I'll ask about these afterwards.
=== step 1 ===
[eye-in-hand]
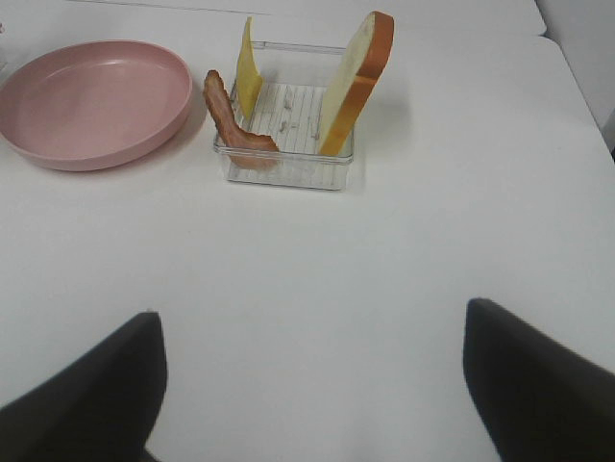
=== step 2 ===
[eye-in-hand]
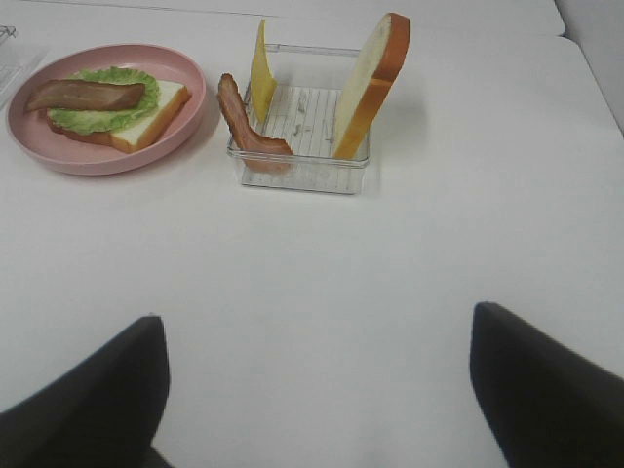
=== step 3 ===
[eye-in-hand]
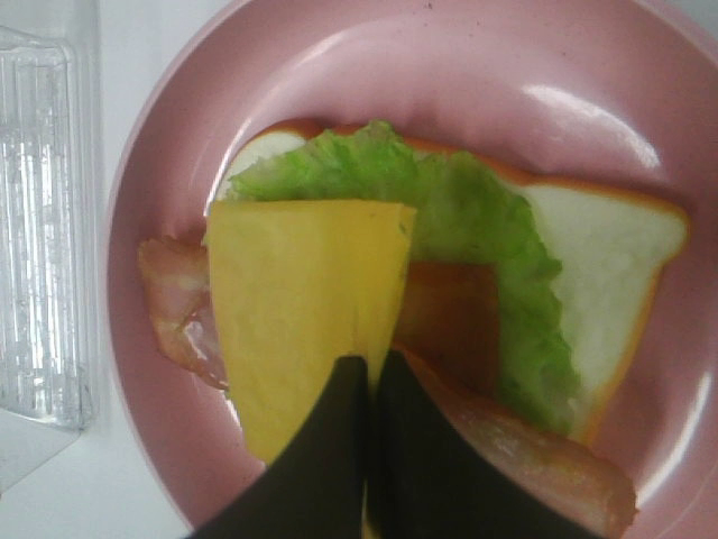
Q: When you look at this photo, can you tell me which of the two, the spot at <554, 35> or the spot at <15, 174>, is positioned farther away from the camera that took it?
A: The spot at <15, 174>
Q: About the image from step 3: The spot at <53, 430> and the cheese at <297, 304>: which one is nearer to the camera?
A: The cheese at <297, 304>
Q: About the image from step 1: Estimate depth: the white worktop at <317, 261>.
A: About 416 mm
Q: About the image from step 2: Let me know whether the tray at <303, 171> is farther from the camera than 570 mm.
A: Nope
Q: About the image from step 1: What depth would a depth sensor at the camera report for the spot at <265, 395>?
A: About 342 mm
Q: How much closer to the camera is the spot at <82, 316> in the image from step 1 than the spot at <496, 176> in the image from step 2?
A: 107 mm
